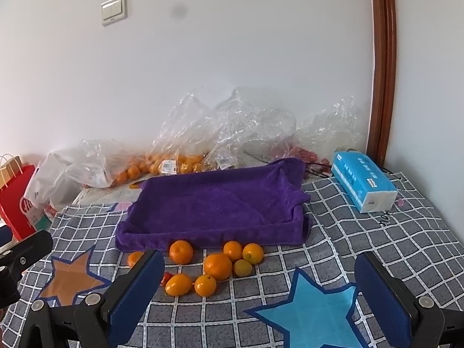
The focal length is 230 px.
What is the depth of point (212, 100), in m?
0.609
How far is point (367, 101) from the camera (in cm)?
64.9
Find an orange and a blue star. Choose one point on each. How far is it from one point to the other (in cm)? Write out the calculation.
Orange: pixel (217, 264), depth ≈ 31.3 cm
Blue star: pixel (315, 321), depth ≈ 25.6 cm
Difference across the image ≈ 14.9 cm
Depth difference = 31.3 − 25.6 = 5.7 cm
Straight-line distance = √(difference across the image² + depth difference²) = √(14.9² + 5.7²) = 16.0 cm
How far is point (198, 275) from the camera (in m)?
0.332
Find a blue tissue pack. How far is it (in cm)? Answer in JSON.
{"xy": [369, 189], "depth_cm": 39.9}
